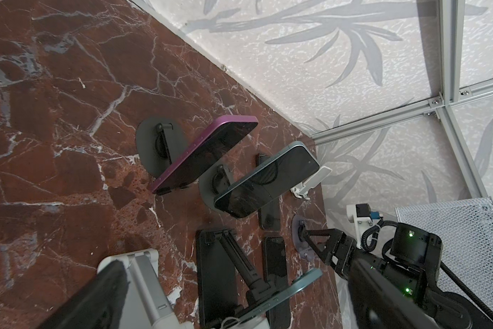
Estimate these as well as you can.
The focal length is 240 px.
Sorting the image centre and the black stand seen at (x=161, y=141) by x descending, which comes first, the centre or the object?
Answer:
The centre.
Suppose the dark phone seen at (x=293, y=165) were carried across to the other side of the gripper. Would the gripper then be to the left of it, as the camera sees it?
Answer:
No.
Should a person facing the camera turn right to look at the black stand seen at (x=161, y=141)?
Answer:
Yes.
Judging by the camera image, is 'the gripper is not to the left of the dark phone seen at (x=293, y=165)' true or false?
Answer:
False.
